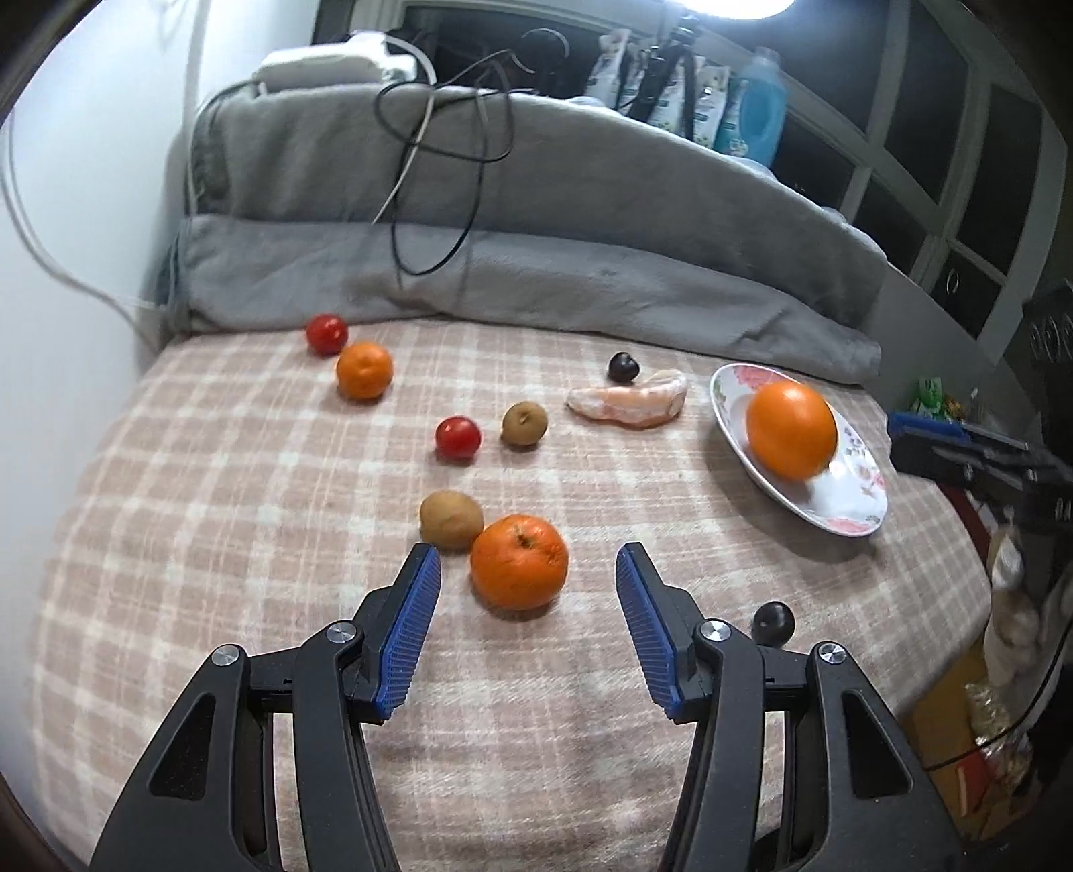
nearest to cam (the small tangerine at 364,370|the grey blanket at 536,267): small tangerine
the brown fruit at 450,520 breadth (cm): 2.9
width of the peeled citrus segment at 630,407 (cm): 2.9
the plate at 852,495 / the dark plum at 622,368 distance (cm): 21.4
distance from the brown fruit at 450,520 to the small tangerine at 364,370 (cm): 11.5
